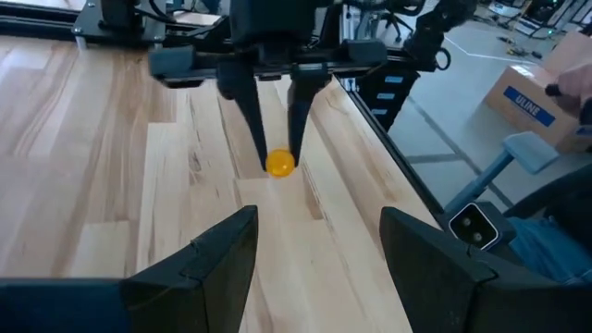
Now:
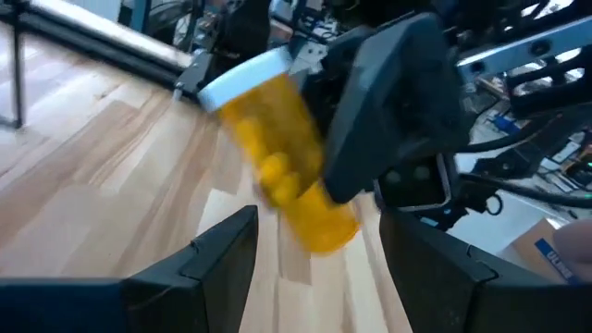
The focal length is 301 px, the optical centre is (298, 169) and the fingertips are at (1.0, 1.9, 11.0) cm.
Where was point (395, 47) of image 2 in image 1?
out of view
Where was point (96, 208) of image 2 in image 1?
[31, 176]
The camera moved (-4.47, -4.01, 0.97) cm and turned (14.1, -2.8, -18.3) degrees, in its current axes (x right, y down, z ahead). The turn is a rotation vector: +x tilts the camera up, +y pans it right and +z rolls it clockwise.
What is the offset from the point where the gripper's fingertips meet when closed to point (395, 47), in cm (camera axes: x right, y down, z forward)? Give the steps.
In image 1: out of view, so can't triangulate
Estimated depth ~ 10.9 cm
Right of the camera = (x - centre x) * depth / focal length = (395 - 298) * 10.9 / 301 = 3.5 cm
Down from the camera = (y - centre y) * depth / focal length = (47 - 169) * 10.9 / 301 = -4.4 cm
From the fingertips = (right, down, depth) - fingertips = (3.5, -4.4, 10.9) - (1.0, 1.9, 11.0) = (2.5, -6.3, -0.1) cm
Between the fingers? no
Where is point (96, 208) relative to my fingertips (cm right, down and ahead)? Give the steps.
In image 1: (31, 176)
Lens distortion: small
Without the rotation = (31, 176) rotated by (-14.1, 2.8, 18.3) degrees = (55, 168)
Shift in x = 55 - 96 = -41 px
Pixels from centre = 55 - 298 = -243 px
Depth = (focal length * move right - pixels from centre * move ahead) / shift = (301 * (-4.47) - (-243) * 0.97) / (-41) = (-1345.47 - (-235.71)) / (-41) = -1109.76 / (-41) = 27.1 cm
Right of the camera ~ -18.4 cm
Down from the camera ~ 3.6 cm
From the fingertips = (right, down, depth) - fingertips = (-18.4, 3.6, 27.1) - (1.0, 1.9, 11.0) = (-19.4, 1.7, 16.1) cm
Between the fingers? no
